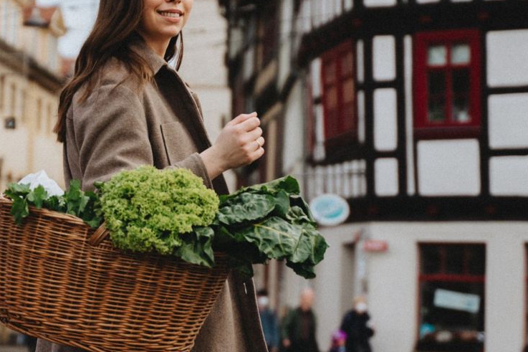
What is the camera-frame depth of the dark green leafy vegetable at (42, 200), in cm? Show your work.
Edges: (4, 194), (97, 200)
Real size across the line of sight ~ 20.7 cm
Apparent size = sqrt((97 - 4)**2 + (200 - 194)**2) = 93 px
Focal length ~ 1450 px
Depth = focal length * real size / apparent size = 1450 * 20.7 / 93 = 322.7 cm
